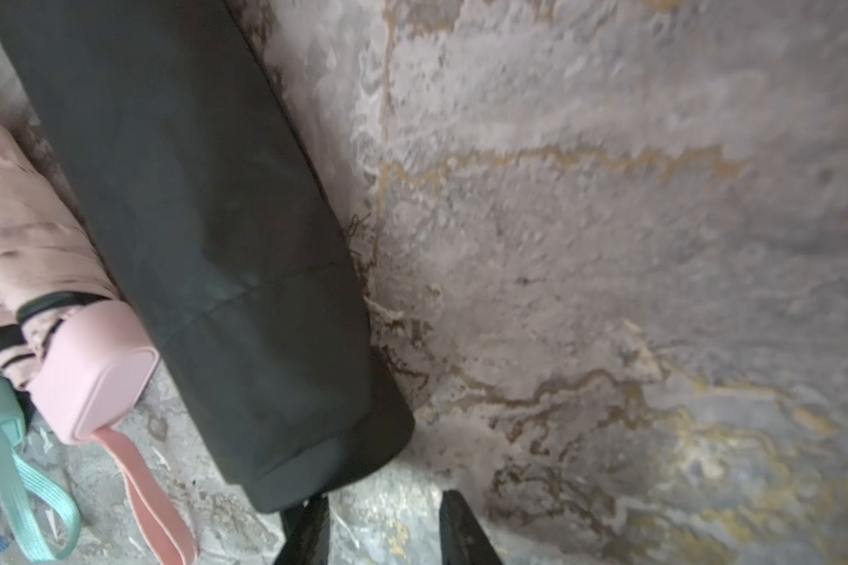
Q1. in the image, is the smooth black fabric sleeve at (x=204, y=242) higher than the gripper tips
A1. Yes

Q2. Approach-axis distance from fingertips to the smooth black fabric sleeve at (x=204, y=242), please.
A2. 2.1 cm

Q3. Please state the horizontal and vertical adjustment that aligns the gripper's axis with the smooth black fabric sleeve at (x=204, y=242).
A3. Left: 4.5 cm / up: 6.2 cm

